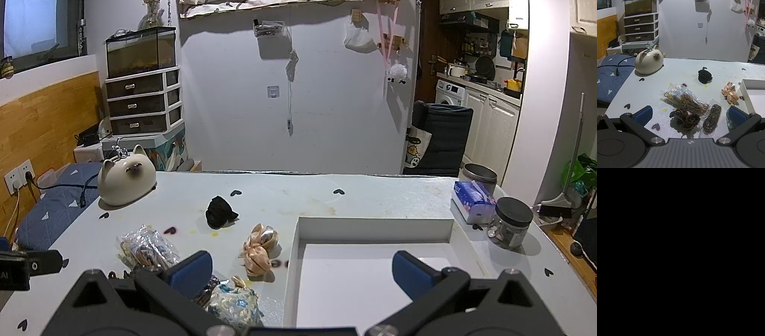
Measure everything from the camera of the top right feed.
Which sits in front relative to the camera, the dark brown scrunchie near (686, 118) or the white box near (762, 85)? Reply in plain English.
Comparing how far the dark brown scrunchie near (686, 118) and the white box near (762, 85) are from the camera, the nearer is the dark brown scrunchie.
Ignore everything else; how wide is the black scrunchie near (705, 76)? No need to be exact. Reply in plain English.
The real width of the black scrunchie near (705, 76) is roughly 7 cm.
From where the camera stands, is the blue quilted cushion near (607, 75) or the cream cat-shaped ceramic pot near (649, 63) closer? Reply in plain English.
Between the blue quilted cushion near (607, 75) and the cream cat-shaped ceramic pot near (649, 63), the lens is nearest to the cream cat-shaped ceramic pot.
